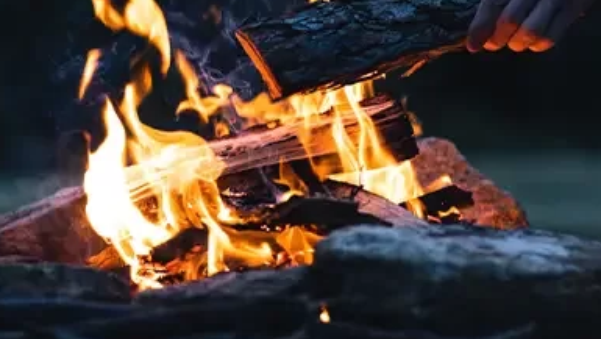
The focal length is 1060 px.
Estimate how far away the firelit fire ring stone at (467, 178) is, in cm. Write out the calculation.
Endpoints: (419, 140), (518, 228)
Physical size ≈ 40.3 cm
Size in pixels = √((518 − 419)² + (228 − 140)²) = 132 px
Distance from the camera = focal length × physical size ÷ size in pixels = 1060 × 40.3 ÷ 132 = 323.6 cm
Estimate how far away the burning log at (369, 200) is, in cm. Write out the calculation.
Endpoints: (328, 179), (425, 225)
Physical size ≈ 25.2 cm
Size in pixels = √((425 − 328)² + (225 − 179)²) = 107 px
Distance from the camera = focal length × physical size ÷ size in pixels = 1060 × 25.2 ÷ 107 = 249.6 cm
